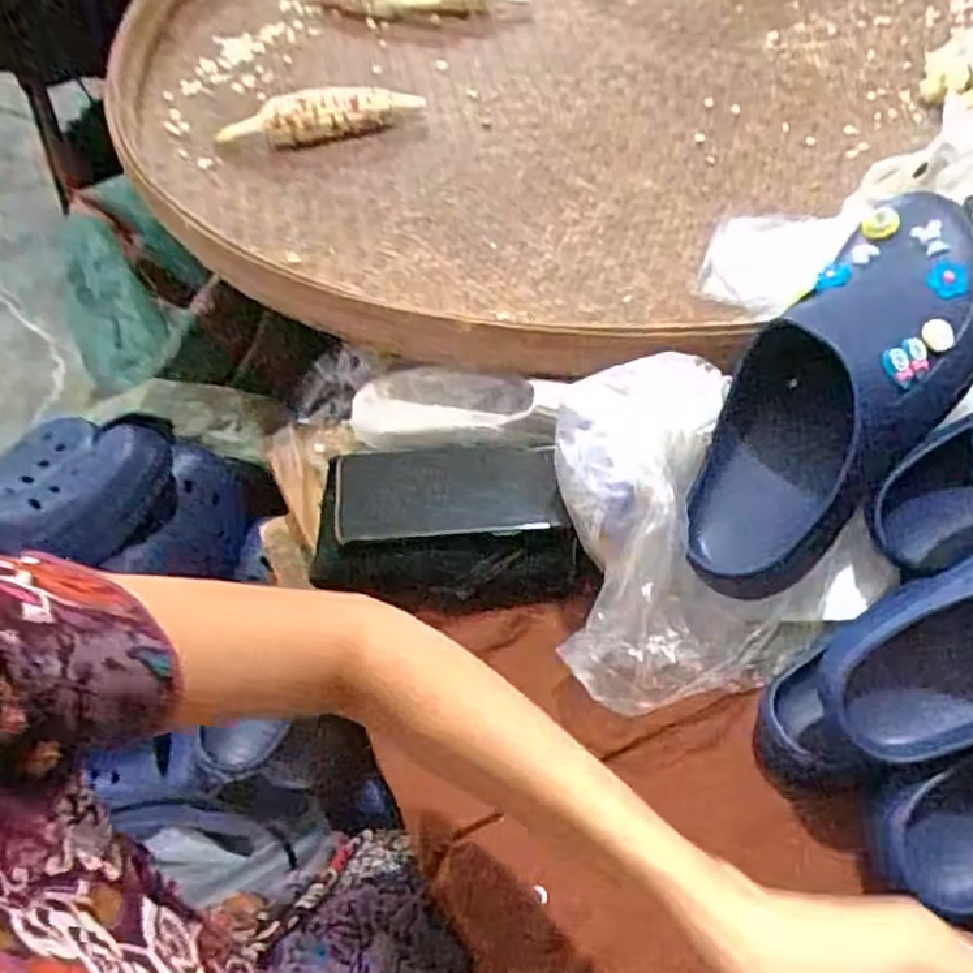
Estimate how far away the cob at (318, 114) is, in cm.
95.9
